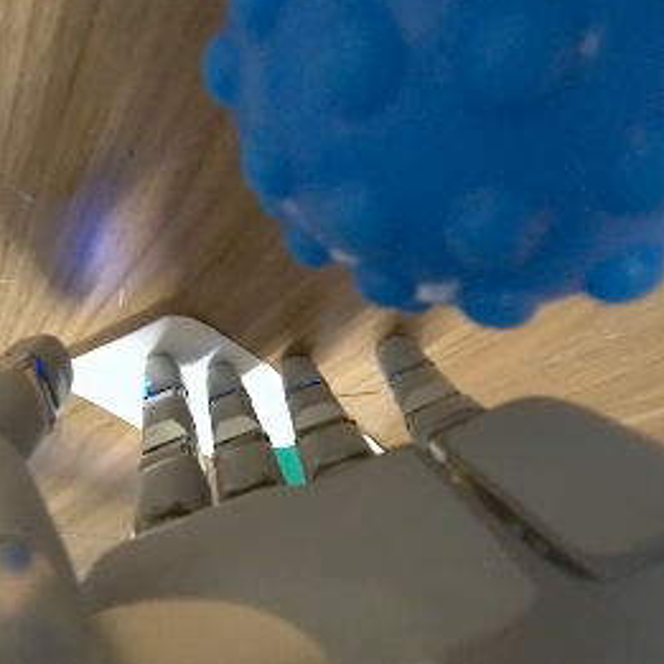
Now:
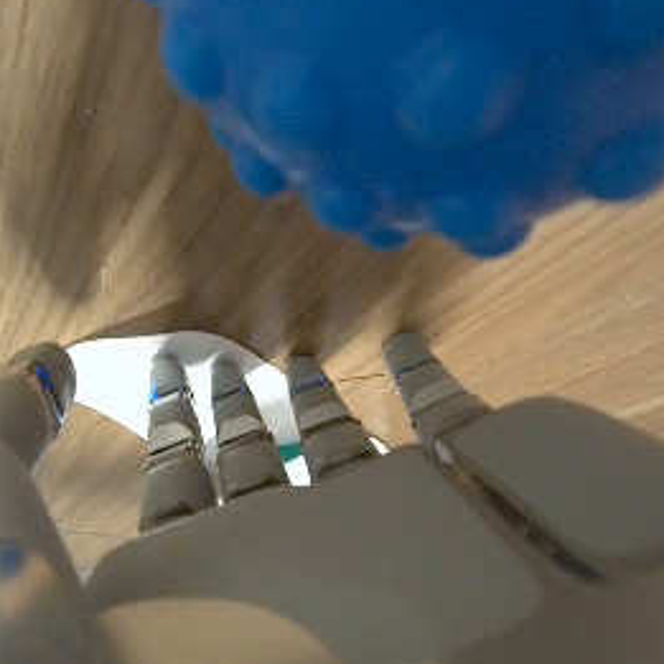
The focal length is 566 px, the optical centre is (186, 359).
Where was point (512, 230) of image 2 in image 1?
[522, 310]
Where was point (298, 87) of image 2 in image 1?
[366, 208]
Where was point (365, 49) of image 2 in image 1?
[424, 188]
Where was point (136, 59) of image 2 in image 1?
[174, 112]
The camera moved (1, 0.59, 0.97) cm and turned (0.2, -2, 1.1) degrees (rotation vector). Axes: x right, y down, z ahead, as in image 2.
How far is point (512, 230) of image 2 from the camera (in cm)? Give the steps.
Match in image 1: (522, 310)
Lens distortion: small, but non-square pixels can throw off triangulation
Depth by eye ≈ 5.3 cm
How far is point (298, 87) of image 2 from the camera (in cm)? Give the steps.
Match in image 1: (366, 208)
Lens distortion: small, but non-square pixels can throw off triangulation
Depth by eye ≈ 4.4 cm
